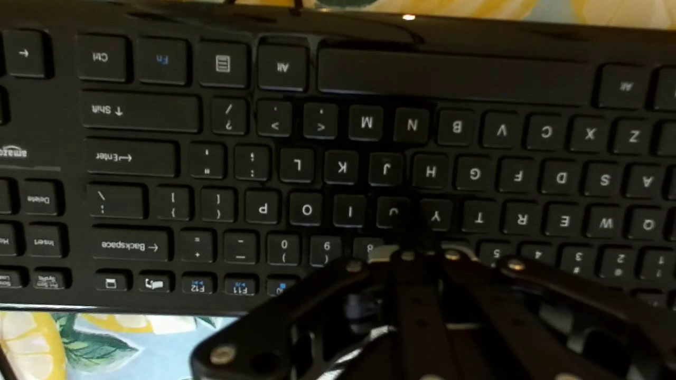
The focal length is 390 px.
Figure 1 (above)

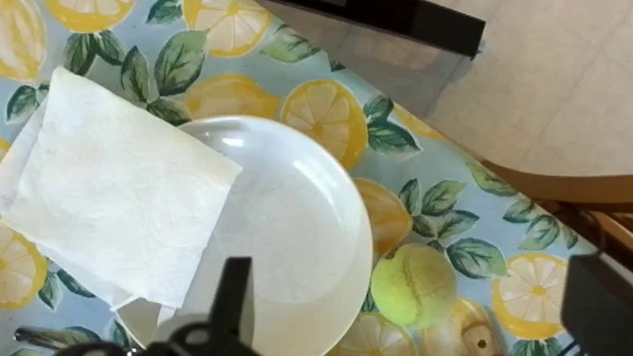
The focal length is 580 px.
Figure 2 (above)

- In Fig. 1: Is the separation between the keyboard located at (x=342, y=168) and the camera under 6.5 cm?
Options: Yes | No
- No
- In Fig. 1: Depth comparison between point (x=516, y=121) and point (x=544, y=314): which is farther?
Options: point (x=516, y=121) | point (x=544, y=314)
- point (x=516, y=121)
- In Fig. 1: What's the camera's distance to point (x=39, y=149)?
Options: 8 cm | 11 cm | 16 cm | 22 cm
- 16 cm
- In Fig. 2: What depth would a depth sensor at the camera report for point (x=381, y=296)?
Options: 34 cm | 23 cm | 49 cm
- 49 cm
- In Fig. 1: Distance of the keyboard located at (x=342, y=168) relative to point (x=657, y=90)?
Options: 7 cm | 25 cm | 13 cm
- 13 cm
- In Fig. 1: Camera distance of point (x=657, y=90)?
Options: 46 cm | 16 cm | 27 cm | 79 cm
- 16 cm
